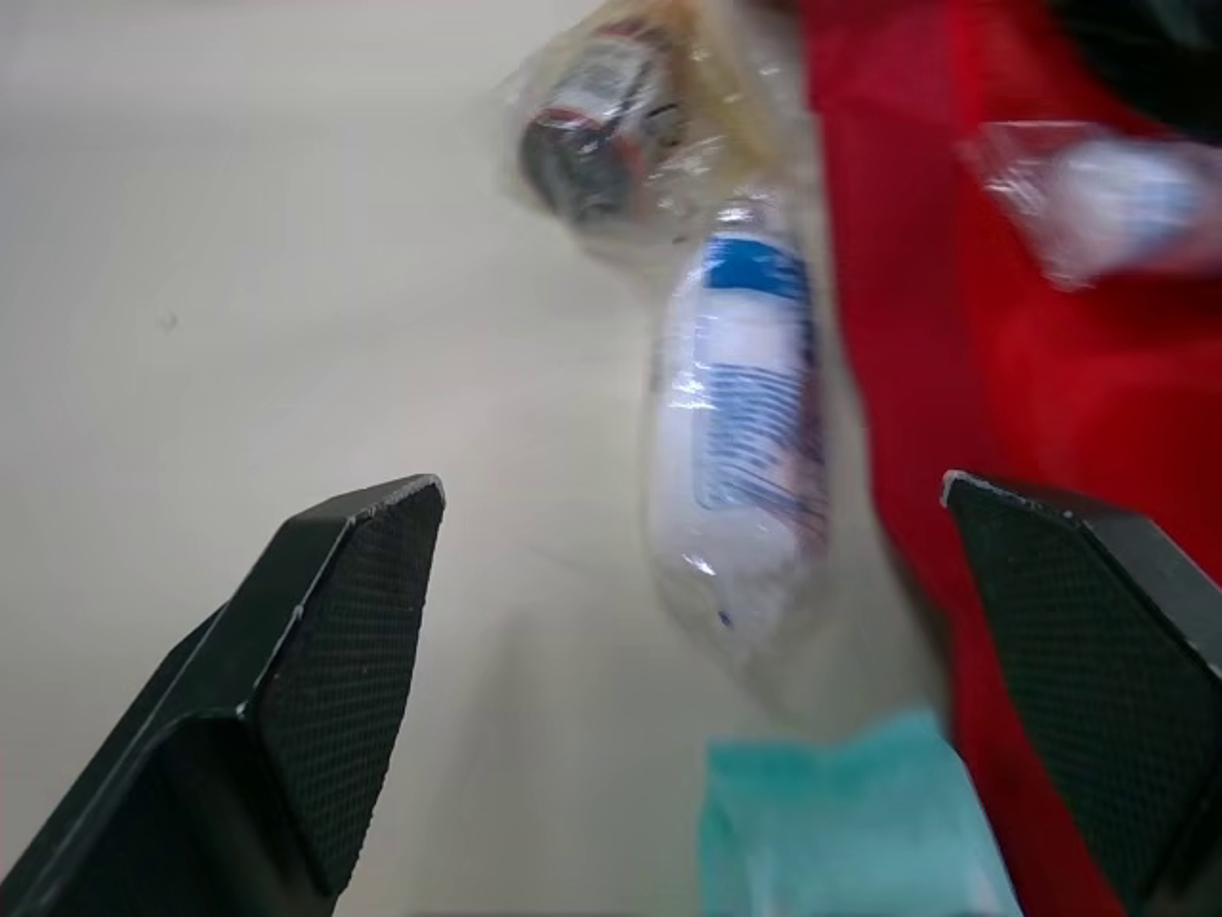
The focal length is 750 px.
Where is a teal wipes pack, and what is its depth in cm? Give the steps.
Location: (841, 831)
Endpoints: (701, 813), (984, 813)
Span in pixels = 984 - 701 = 283 px
True span ≈ 4.1 cm
Depth = focal length * true span / span in pixels = 750 * 4.1 / 283 = 10.9 cm
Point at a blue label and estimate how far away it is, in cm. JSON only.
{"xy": [745, 461], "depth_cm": 13.9}
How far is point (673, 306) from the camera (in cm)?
16.1
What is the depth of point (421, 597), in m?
0.094
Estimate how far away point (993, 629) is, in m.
0.089
